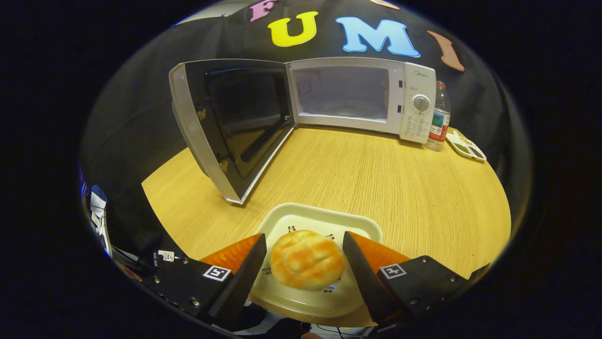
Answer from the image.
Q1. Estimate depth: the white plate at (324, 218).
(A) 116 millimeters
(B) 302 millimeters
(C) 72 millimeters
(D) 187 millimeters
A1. (D) 187 millimeters

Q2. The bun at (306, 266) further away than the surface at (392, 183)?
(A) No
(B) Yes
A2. (A) No

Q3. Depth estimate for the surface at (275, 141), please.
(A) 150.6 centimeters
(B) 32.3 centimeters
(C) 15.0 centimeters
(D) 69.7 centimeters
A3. (B) 32.3 centimeters

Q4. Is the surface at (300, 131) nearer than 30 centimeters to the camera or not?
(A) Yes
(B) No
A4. (B) No

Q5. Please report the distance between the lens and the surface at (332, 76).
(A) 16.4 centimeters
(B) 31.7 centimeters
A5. (B) 31.7 centimeters

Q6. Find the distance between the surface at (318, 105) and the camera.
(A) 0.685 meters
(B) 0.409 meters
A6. (B) 0.409 meters

